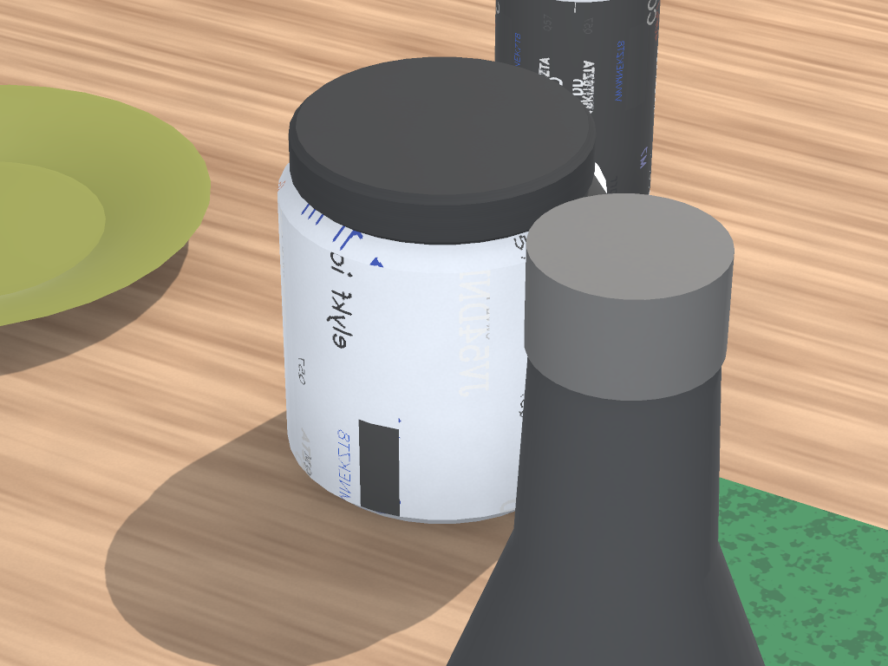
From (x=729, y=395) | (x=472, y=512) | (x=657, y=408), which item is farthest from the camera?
(x=729, y=395)

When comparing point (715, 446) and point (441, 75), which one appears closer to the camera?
point (715, 446)

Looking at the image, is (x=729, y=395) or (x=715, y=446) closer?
(x=715, y=446)

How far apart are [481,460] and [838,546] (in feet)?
0.343

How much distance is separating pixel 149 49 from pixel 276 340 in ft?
0.694

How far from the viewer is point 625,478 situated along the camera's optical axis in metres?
0.352

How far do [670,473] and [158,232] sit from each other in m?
0.447

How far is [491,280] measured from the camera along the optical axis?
62.3cm

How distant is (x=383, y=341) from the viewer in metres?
0.634

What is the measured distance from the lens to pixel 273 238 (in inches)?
31.55

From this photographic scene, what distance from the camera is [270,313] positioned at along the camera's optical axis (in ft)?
2.502

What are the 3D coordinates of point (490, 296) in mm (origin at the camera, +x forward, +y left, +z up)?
(625, -12, 10)

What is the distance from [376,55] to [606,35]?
18.7 cm

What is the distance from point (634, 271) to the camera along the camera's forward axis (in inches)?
13.44

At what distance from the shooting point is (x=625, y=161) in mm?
774

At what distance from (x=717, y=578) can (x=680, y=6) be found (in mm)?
605

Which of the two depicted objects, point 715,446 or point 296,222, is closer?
point 715,446

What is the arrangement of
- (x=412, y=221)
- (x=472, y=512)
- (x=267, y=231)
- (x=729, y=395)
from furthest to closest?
(x=267, y=231) > (x=729, y=395) > (x=472, y=512) > (x=412, y=221)

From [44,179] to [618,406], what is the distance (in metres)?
0.512

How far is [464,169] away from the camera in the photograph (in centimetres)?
62.4

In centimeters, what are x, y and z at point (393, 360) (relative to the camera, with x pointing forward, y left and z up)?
(63.6, 1.3, -0.7)

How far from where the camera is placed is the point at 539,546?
1.199 feet

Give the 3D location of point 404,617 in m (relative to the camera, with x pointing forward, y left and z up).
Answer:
(0.637, 0.010, -0.075)
